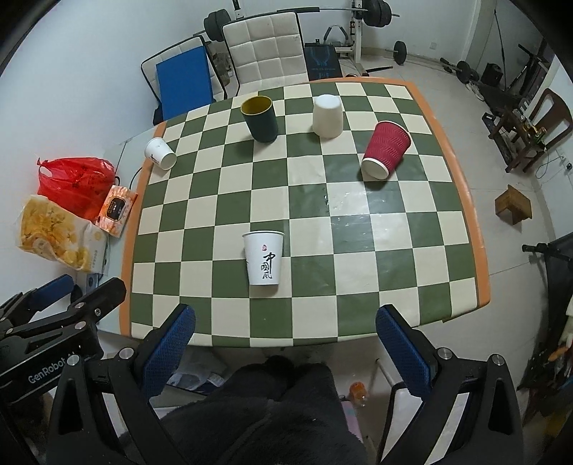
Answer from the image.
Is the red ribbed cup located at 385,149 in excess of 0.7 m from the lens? no
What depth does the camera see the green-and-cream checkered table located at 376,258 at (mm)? It's about 397 mm away.
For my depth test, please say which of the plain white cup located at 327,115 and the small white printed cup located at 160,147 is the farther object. The small white printed cup is further away.
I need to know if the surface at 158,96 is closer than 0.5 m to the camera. no
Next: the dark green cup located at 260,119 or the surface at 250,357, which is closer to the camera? The dark green cup located at 260,119 is nearer.
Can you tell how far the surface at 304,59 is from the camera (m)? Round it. Somewhere near 0.93 m.
